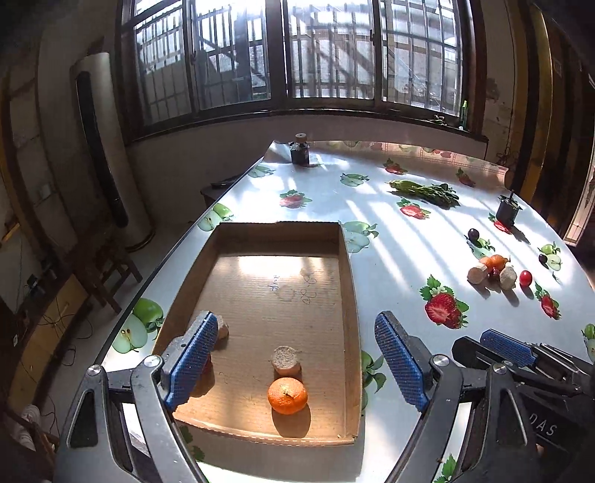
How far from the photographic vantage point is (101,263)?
50.70 inches

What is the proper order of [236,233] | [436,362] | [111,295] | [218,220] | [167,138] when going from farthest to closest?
[167,138], [111,295], [218,220], [236,233], [436,362]

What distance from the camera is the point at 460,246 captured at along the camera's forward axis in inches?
13.40

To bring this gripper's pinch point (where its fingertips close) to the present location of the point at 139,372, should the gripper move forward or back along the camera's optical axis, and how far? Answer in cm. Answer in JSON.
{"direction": "back", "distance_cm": 6.9}

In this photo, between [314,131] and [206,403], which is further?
[314,131]

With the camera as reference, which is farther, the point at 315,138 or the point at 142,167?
the point at 142,167

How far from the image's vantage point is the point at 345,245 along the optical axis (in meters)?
0.303

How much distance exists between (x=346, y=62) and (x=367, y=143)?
2.817 ft

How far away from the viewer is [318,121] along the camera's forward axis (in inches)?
45.21

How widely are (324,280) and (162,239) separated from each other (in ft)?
5.908

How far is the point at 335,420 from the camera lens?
0.165 metres

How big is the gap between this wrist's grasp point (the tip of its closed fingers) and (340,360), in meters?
0.124

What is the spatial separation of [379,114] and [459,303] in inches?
46.72

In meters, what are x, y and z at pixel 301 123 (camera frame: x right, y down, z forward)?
(0.026, -0.728, 1.173)

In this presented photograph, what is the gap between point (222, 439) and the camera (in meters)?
0.149

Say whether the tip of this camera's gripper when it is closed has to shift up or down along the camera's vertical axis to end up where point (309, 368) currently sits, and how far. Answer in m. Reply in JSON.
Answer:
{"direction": "down", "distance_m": 0.085}

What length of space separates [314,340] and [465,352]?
6.32 inches

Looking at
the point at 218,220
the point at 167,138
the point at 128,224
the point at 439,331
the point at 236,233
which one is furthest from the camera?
the point at 128,224

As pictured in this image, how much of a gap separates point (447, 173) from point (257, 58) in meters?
1.302

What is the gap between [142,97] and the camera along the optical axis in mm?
1284

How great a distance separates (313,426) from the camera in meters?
0.162

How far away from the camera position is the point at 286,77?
44.55 inches

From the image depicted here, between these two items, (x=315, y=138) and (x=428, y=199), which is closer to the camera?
(x=428, y=199)

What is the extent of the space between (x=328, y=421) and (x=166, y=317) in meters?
0.200

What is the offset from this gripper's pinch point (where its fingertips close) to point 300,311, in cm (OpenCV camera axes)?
(0.5, 3.8, 13.4)

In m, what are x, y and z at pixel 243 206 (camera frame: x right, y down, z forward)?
(-0.114, -0.093, 0.474)

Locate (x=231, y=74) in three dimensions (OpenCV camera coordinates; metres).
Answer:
(-0.439, -1.180, 1.155)
